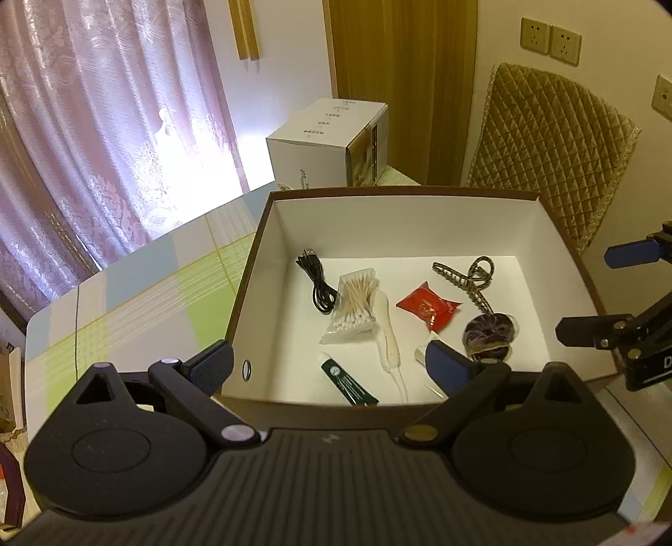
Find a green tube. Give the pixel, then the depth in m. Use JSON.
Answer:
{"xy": [347, 384], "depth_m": 0.309}

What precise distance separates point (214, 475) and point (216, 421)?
19mm

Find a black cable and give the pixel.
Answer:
(316,279)

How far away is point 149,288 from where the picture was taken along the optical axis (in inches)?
17.14

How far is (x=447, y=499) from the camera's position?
4.0 centimetres

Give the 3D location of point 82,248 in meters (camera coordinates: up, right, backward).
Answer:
(0.086, -1.106, -1.055)

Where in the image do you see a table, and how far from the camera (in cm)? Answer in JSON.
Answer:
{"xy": [138, 294], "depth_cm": 42.9}

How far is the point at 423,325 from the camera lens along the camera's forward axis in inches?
14.14

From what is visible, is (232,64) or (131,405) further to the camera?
(232,64)

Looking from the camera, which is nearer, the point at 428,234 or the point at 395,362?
the point at 395,362

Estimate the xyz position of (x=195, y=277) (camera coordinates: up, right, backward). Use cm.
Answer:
(-1.6, -20.7, -44.4)

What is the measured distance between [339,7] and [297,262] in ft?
1.559

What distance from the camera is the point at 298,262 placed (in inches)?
16.61

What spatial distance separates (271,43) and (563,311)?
820 mm

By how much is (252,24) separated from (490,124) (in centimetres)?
71.6

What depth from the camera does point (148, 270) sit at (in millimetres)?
463

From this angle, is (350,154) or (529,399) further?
(350,154)

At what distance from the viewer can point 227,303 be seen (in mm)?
410

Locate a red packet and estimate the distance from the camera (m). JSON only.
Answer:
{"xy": [426, 305], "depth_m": 0.348}

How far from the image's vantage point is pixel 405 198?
1.165 feet

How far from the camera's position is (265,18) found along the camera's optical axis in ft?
1.914
